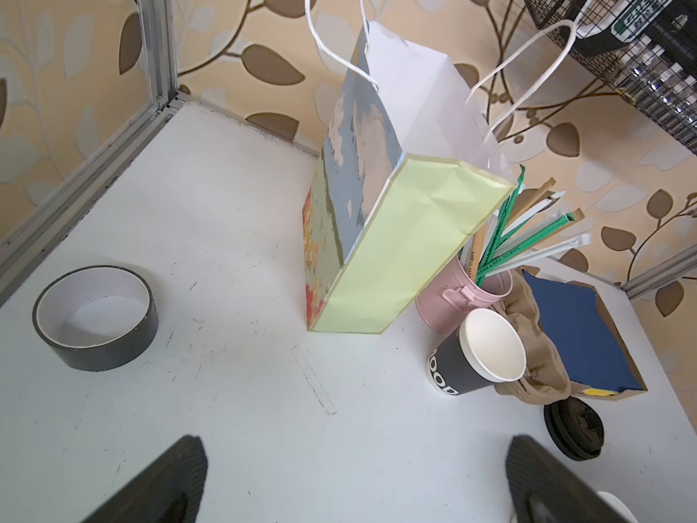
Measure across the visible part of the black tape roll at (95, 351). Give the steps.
Physical size ≈ 9.5 cm
Opposite edges: (79, 269), (112, 368)
Size in the image = sqrt((112 - 79)^2 + (368 - 269)^2) = 104 px
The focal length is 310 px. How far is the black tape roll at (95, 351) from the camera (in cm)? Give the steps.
Depth = focal length * physical size / size in the image = 310 * 9.5 / 104 = 28.3 cm
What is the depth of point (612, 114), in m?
0.546
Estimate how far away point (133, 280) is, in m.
0.318
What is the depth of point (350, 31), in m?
0.495
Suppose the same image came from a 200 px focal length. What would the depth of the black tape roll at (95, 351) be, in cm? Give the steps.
Depth = focal length * physical size / size in the image = 200 * 9.5 / 104 = 18.3 cm
